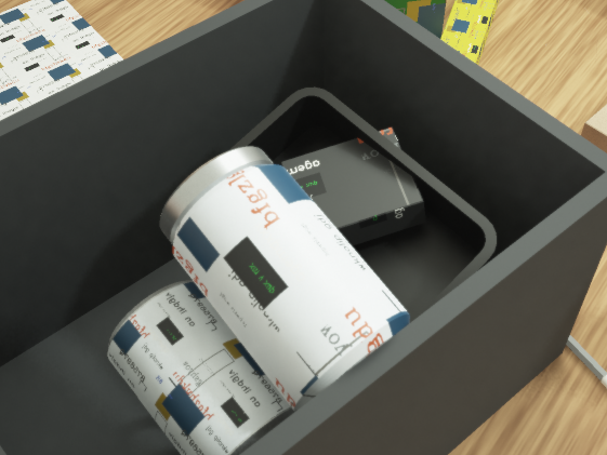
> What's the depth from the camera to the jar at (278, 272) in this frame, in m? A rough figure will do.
Measured from the camera, the jar at (278, 272) is 0.47 meters away.
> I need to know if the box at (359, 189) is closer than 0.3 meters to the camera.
No.
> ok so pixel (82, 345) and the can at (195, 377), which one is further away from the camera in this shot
Ranking pixel (82, 345) and the can at (195, 377) by depth, the farther comes out as pixel (82, 345).
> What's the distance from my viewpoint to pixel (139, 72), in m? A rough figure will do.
The distance between the lens and pixel (139, 72) is 0.61 meters.
